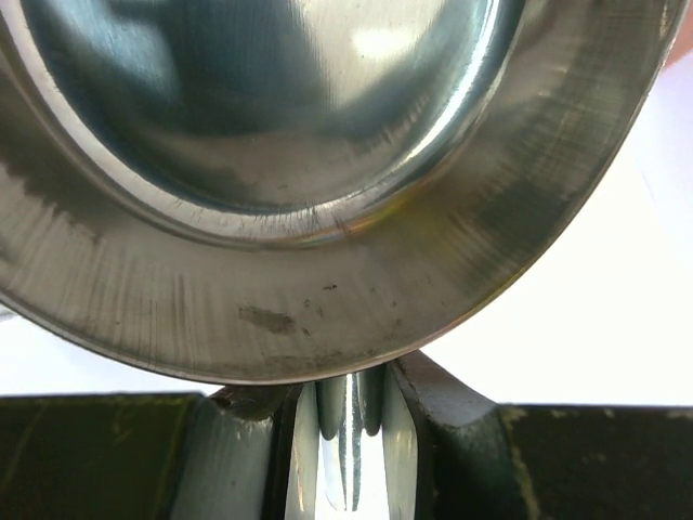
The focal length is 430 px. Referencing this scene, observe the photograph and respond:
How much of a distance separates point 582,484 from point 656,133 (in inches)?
22.58

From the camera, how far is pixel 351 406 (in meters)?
0.11

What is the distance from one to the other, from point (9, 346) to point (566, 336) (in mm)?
686

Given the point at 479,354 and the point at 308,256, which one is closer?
the point at 308,256

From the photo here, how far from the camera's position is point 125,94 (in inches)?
4.02

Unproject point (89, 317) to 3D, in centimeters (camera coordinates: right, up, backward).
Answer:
(-5.3, -1.0, -8.4)

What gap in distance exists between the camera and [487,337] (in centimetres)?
50.9

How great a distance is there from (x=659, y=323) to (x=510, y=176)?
0.51 metres

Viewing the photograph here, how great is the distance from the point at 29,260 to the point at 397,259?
3.20 inches

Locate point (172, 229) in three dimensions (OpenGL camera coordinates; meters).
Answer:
(-0.046, 0.009, -0.107)

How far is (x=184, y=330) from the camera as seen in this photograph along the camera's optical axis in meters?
0.09

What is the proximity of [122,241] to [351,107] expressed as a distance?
0.07 m

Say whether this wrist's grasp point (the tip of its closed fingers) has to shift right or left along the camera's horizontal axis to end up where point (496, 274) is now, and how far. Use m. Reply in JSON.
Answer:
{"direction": "right", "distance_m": 0.037}

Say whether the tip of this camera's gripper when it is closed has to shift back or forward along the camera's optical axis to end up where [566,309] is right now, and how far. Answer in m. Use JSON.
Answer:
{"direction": "forward", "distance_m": 0.360}

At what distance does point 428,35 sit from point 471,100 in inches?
0.84

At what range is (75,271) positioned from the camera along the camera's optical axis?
3.46 inches

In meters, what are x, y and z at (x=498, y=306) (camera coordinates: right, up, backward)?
(0.172, -0.047, -0.512)

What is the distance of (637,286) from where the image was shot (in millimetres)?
510

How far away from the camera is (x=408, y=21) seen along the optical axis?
0.369 feet

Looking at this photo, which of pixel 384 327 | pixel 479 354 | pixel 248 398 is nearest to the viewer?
pixel 248 398

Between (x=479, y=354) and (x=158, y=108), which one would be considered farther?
(x=479, y=354)

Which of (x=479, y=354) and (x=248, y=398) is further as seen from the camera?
(x=479, y=354)

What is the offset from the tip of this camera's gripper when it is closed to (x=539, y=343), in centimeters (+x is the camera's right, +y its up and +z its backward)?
(22.2, -7.4, -35.8)

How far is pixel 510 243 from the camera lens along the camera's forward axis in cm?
11.1

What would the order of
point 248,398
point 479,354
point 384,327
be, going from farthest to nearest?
1. point 479,354
2. point 384,327
3. point 248,398

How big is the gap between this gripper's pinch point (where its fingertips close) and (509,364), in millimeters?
414

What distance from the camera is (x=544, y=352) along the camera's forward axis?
506 millimetres
